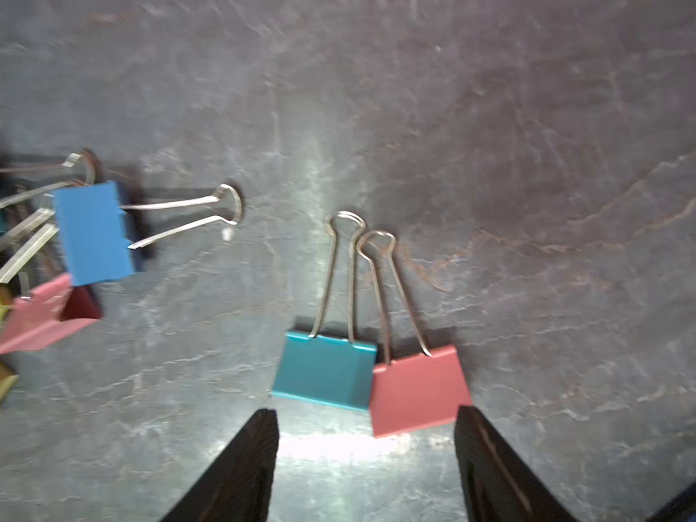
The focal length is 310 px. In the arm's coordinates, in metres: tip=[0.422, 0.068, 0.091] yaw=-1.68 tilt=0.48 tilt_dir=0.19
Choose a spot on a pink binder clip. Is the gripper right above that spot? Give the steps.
Pink binder clip: at (420, 393)
Where the gripper would land: (384, 350)
Offset right in the image ≈ 0.020 m
Offset up in the image ≈ -0.018 m
Image right, in the arm's axes = (cos(yaw), sin(yaw)) = (cos(-1.68), sin(-1.68)) = (-0.109, -0.994)
Image up, in the arm's axes = (-sin(yaw), cos(yaw)) = (0.994, -0.109)
Move = offset right · image right + offset up · image up = 0.020 · (-0.109, -0.994) + (-0.018) · (0.994, -0.109) = (-0.020, -0.018) m
New position = tip + move = (0.422, 0.068) + (-0.020, -0.018) = (0.402, 0.050) m
Distance to move = √((-0.020)² + (-0.018)²) = 0.027 m
Lined up (within 0.02 m)? 0.027 ≥ 0.02, so no
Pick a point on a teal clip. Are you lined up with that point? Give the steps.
Teal clip: at (326, 367)
Where the gripper would land: (384, 350)
Offset right in the image ≈ -0.030 m
Offset up in the image ≈ -0.008 m
Image right, in the arm's axes = (cos(yaw), sin(yaw)) = (cos(-1.68), sin(-1.68)) = (-0.109, -0.994)
Image up, in the arm's axes = (-sin(yaw), cos(yaw)) = (0.994, -0.109)
Move = offset right · image right + offset up · image up = -0.030 · (-0.109, -0.994) + (-0.008) · (0.994, -0.109) = (-0.005, 0.031) m
New position = tip + move = (0.422, 0.068) + (-0.005, 0.031) = (0.417, 0.099) m
Distance to move = √((-0.005)² + 0.031²) = 0.031 m
Lined up (within 0.02 m)? 0.031 ≥ 0.02, so no
